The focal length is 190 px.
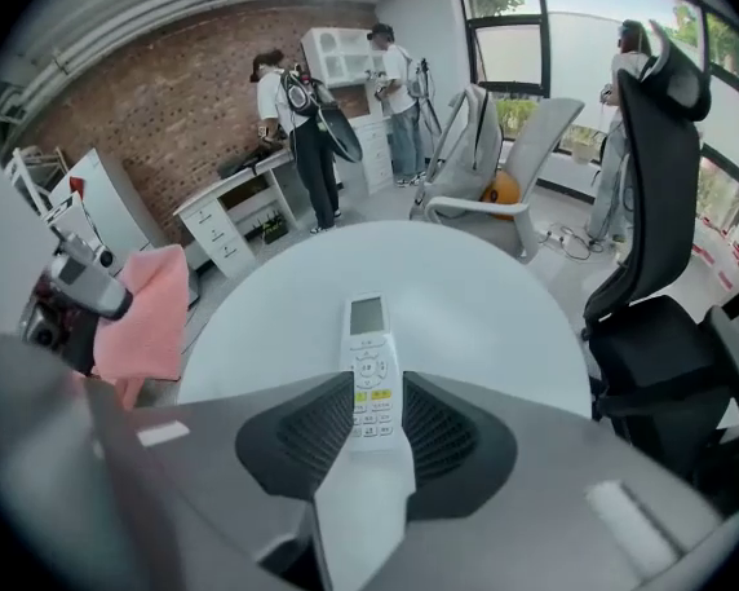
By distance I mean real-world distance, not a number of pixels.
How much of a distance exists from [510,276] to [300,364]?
260 millimetres

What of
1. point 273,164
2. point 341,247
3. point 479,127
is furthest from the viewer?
point 273,164

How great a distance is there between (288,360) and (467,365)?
0.594 feet

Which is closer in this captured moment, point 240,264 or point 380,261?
point 380,261

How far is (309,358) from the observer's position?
20.1cm

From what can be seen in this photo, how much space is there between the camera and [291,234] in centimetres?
194.1

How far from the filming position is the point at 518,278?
19.5 cm

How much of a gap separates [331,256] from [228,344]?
0.196 meters

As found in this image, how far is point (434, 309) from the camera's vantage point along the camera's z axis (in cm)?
20.2

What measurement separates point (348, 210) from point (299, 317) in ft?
6.540

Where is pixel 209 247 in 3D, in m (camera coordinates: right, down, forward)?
(-1.407, -0.388, 1.425)

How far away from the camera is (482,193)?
0.561 m

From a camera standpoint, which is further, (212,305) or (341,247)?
(212,305)

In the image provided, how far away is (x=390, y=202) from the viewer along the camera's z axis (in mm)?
1880

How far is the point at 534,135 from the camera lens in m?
0.389

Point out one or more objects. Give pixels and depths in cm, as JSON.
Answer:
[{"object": "remote control", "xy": [371, 370], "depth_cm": 16.1}]

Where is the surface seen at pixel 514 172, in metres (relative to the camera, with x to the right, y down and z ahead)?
(0.543, -0.452, 0.534)

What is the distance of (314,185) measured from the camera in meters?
1.388
